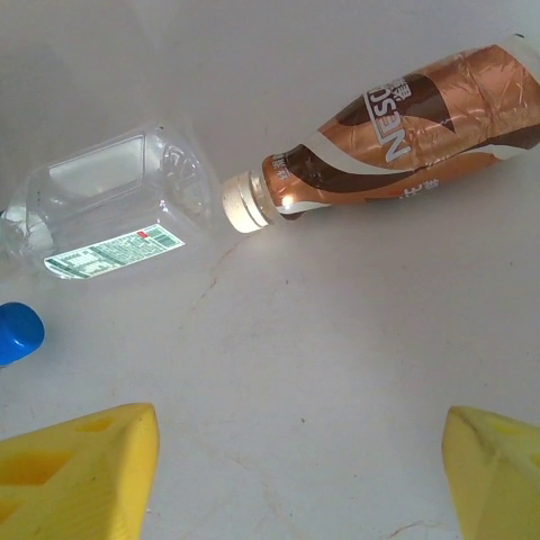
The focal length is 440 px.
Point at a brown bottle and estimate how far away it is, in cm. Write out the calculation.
Location: (468, 111)
Edges: (366, 93), (408, 196)
Size in pixels = sqrt((408 - 366)**2 + (196 - 93)**2) = 111 px
Physical size ~ 5.4 cm
Depth = focal length * physical size / size in pixels = 440 * 5.4 / 111 = 21.4 cm
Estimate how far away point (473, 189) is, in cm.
24.1
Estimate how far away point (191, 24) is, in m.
0.34
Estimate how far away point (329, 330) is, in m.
0.23
